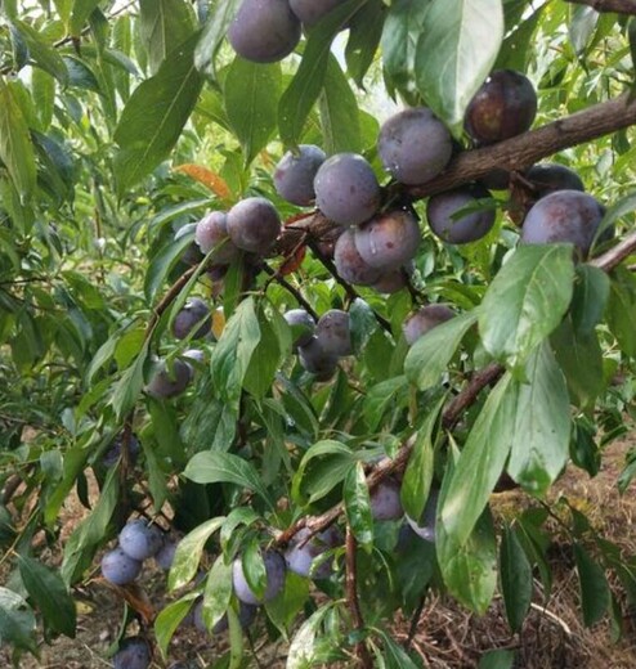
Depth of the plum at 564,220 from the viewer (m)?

0.649 m

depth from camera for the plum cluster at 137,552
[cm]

102.2 cm

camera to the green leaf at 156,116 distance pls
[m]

0.732 m

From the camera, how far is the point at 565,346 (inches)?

27.0 in

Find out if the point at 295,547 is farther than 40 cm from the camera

yep

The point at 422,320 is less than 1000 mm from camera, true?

yep

